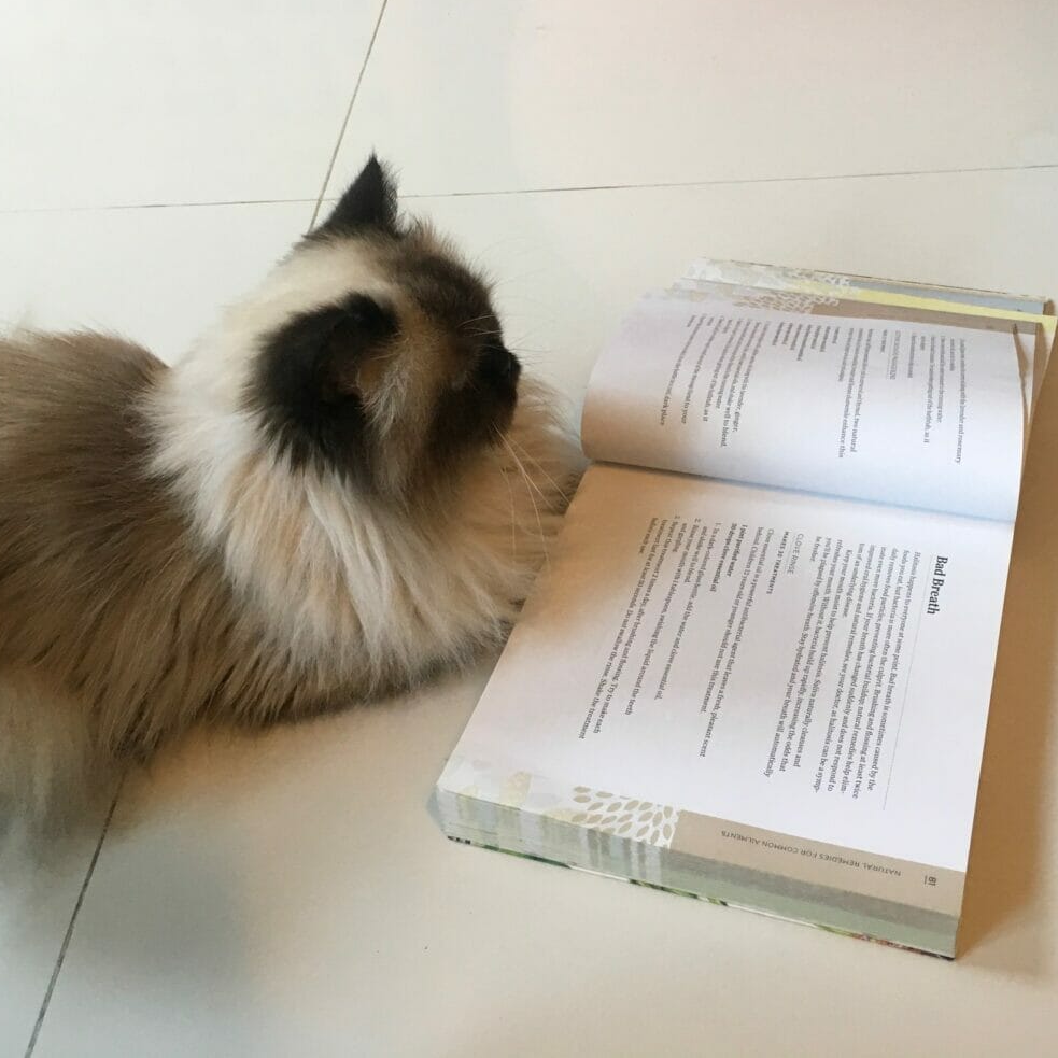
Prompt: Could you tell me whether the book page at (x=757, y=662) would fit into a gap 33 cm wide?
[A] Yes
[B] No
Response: A

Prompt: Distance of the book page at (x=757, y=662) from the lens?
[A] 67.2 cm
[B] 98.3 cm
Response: A

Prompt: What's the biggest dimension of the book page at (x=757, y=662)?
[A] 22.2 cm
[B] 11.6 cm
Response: A

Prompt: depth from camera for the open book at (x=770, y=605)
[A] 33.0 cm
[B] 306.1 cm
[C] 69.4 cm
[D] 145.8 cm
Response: C

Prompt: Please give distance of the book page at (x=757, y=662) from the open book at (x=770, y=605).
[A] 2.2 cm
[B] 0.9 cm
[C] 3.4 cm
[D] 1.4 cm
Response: C

